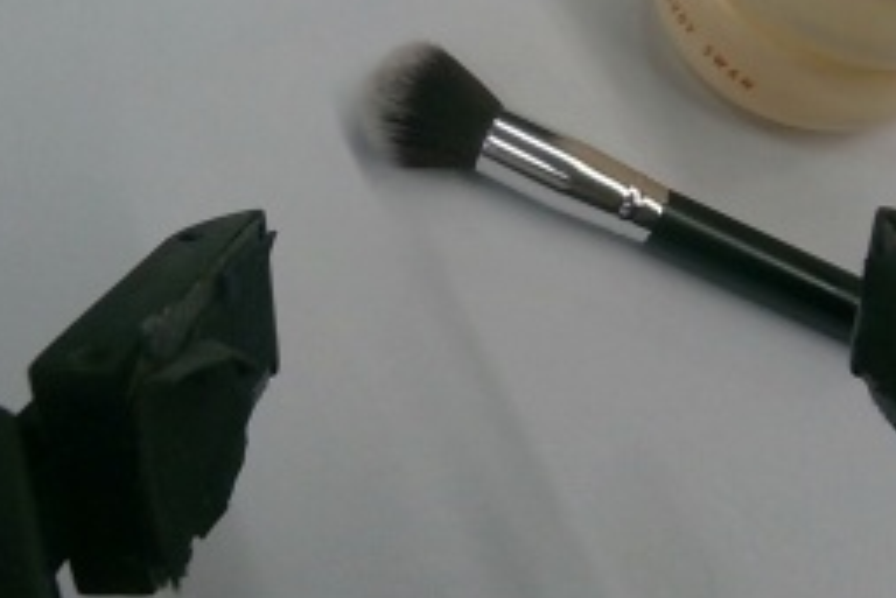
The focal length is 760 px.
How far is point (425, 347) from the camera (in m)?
0.20
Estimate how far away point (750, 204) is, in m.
0.23
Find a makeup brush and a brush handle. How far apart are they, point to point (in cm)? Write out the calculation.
Makeup brush: pixel (446, 124), depth ~ 20.3 cm
Brush handle: pixel (701, 239), depth ~ 20.3 cm
Offset across the image ~ 7.5 cm
Depth offset = 20.3 - 20.3 = 0.0 cm
Straight-line distance = sqrt(offset across the image**2 + depth offset**2) = sqrt(7.5**2 + 0.0**2) = 7.5 cm
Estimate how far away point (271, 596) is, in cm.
17.3
